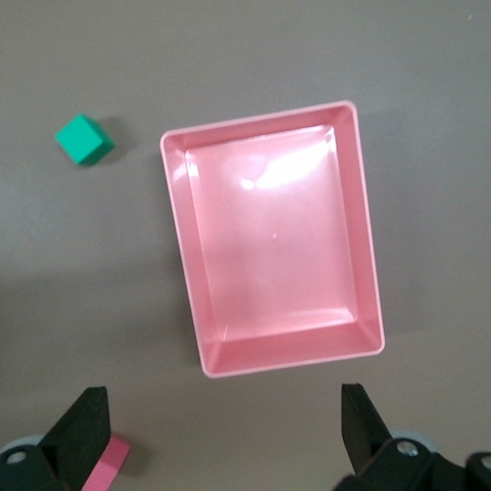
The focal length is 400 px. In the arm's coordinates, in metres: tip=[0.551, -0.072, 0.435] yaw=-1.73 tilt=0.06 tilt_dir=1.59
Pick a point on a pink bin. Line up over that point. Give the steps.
Pink bin: pixel (366, 256)
Going straight down, the gripper lands at: (257, 250)
Offset right in the image ≈ 0.145 m
Offset up in the image ≈ 0.002 m
Image right, in the arm's axes = (cos(yaw), sin(yaw)) = (cos(-1.73), sin(-1.73)) = (-0.159, -0.987)
Image up, in the arm's axes = (-sin(yaw), cos(yaw)) = (0.987, -0.159)
Move = offset right × image right + offset up × image up = 0.145 × (-0.159, -0.987) + 0.002 × (0.987, -0.159) = (-0.021, -0.143) m
Target = tip + move = (0.551, -0.072) + (-0.021, -0.143) = (0.530, -0.215) m
Distance to move = √((-0.021)² + (-0.143)²) = 0.145 m
Lined up to begin with (within 0.02 m)? 0.145 ≥ 0.02, so no
